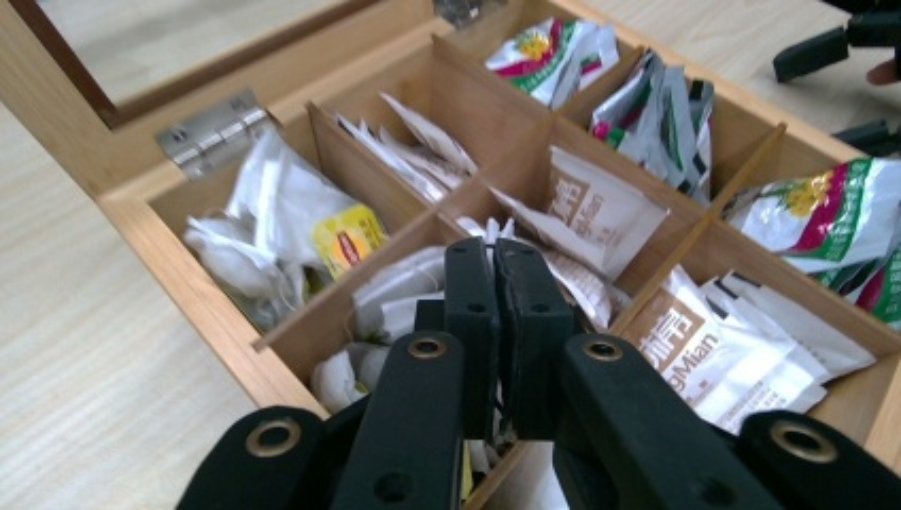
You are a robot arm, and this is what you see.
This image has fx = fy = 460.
Write the position of the yellow label relative to the camera as x, y, z, in m, using the axes x right, y down, z forward.
-0.036, -0.005, 0.166
Where in 3D space is the metal hinge, relative to the camera? Use the camera axes x right, y down, z forward and give the answer in m.
-0.088, -0.047, 0.170
